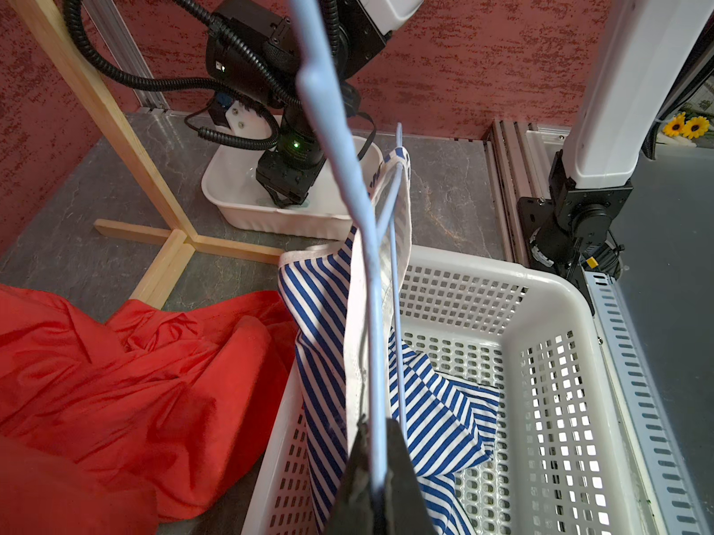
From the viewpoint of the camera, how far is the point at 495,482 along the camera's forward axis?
29.2 cm

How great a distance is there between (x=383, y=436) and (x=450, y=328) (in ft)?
1.04

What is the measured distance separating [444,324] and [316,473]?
217mm

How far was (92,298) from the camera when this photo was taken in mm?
414

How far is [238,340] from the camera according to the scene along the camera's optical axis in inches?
12.59

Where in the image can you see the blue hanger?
(337, 152)

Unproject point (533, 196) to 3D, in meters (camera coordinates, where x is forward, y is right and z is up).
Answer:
(0.502, 0.309, 0.116)

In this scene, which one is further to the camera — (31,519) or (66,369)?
(66,369)

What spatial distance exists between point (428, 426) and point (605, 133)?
0.995 ft

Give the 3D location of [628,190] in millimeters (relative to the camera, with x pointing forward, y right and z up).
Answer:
(296, 287, 76)

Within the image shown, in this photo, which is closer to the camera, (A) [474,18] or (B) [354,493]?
(B) [354,493]

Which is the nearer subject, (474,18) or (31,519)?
(31,519)

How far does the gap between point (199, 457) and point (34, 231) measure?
427 mm

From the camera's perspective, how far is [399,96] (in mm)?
601

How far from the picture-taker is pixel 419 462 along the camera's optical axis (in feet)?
0.86

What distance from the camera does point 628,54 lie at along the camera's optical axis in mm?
215

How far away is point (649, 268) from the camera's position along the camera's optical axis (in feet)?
1.39

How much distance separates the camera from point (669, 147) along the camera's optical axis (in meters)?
0.56
